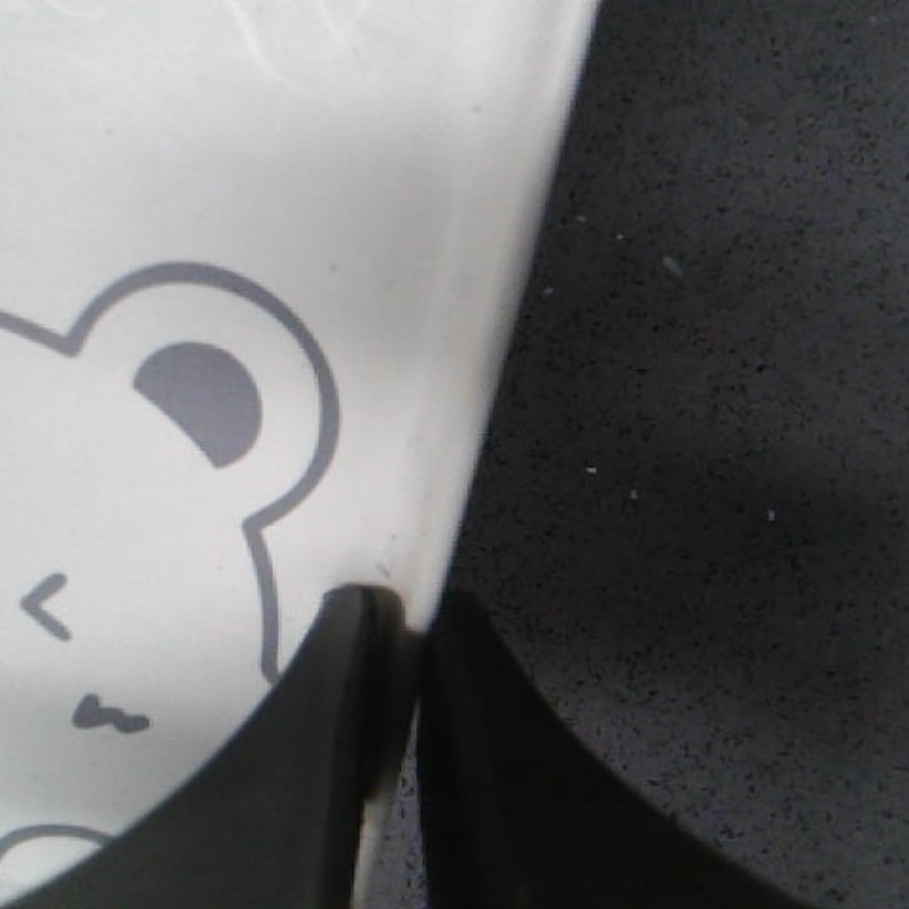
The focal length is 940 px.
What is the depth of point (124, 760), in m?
0.134
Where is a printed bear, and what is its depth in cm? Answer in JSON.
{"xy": [36, 623], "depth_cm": 13.0}
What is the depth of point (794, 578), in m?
0.267
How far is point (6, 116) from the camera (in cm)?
11.8
